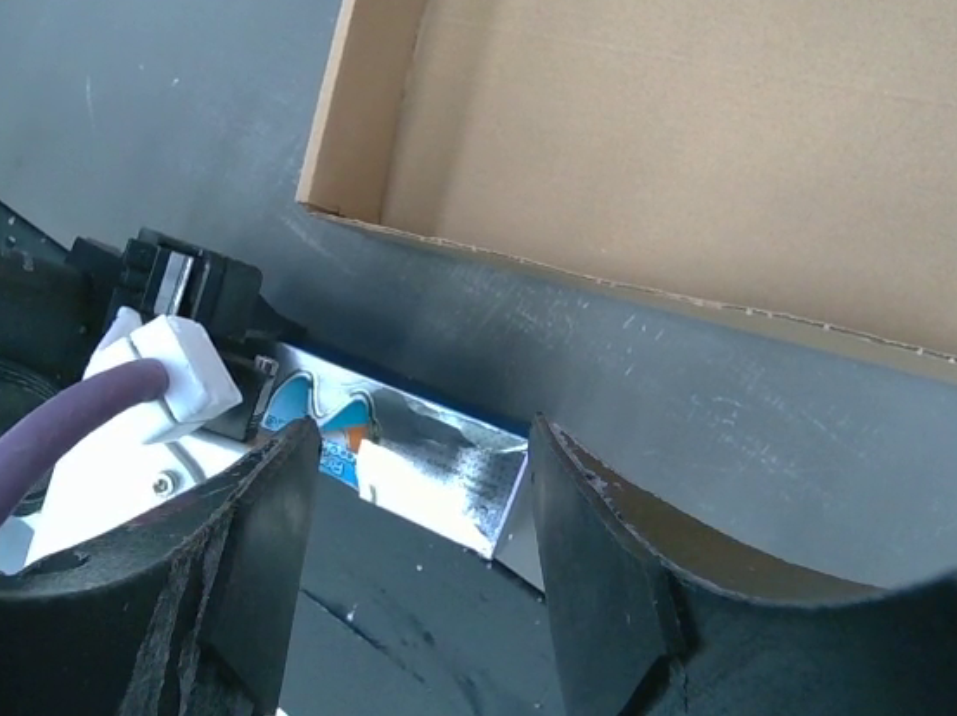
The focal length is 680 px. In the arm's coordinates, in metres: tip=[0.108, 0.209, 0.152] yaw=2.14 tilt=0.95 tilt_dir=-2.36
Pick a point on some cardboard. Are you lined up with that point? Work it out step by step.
Cardboard: pixel (732, 116)
Spot straight below the gripper: (517, 404)
Offset right in the image ~ 0.085 m
Offset up in the image ~ 0.113 m
Image right, in the arm's axes = (cos(yaw), sin(yaw)) = (cos(2.14), sin(2.14)) = (-0.539, 0.842)
Image up, in the arm's axes = (-sin(yaw), cos(yaw)) = (-0.842, -0.539)
Move = offset right * image right + offset up * image up = 0.085 * (-0.539, 0.842) + 0.113 * (-0.842, -0.539) = (-0.141, 0.011) m
Goal = tip + move = (0.108, 0.209) + (-0.141, 0.011) = (-0.033, 0.220) m
Length of the move = sqrt((-0.141)**2 + 0.011**2) = 0.141 m
Lined up (within 0.02 m)? 0.141 >= 0.02, so no
